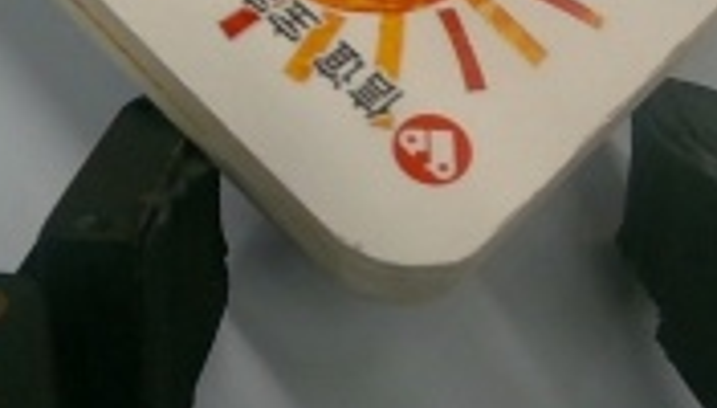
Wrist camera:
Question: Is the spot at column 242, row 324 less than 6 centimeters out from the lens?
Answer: nope

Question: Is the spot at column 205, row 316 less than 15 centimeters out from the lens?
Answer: yep

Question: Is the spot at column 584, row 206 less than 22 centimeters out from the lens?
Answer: yep

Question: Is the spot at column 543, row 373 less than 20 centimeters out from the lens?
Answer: yep

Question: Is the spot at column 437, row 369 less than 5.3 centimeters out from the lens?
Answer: nope

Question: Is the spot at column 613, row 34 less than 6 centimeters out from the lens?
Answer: nope

